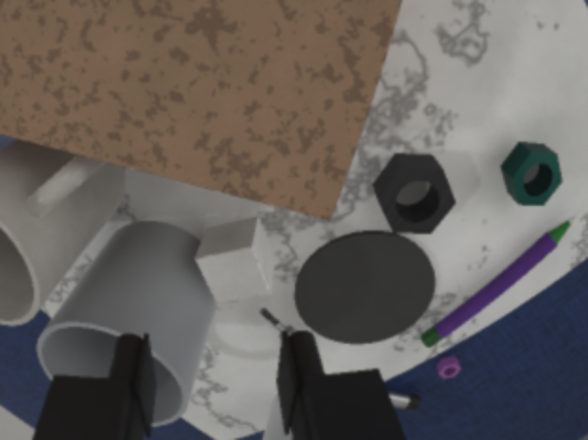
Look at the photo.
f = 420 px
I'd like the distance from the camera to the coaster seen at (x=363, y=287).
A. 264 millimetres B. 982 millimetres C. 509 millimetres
A. 264 millimetres
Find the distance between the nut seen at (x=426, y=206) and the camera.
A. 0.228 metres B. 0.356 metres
A. 0.228 metres
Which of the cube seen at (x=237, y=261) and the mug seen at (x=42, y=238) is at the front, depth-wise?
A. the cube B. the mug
B. the mug
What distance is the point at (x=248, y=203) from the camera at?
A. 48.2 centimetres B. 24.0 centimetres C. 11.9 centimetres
B. 24.0 centimetres
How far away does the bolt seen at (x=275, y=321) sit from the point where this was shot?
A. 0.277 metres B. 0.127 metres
A. 0.277 metres
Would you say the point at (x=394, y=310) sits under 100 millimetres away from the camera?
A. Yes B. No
B. No
